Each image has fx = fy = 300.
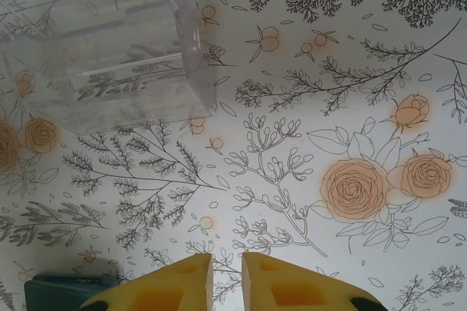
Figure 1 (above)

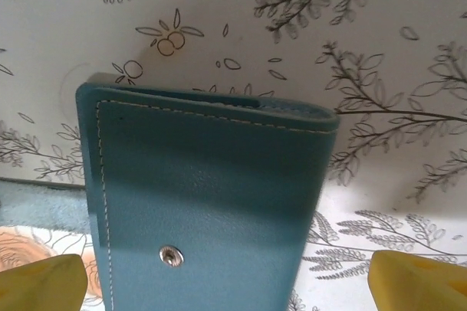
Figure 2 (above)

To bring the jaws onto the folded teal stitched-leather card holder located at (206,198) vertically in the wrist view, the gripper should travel 2 cm up.
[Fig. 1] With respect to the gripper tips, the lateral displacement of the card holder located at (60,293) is 12 cm left.
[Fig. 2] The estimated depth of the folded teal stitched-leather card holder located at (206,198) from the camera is 9 cm.
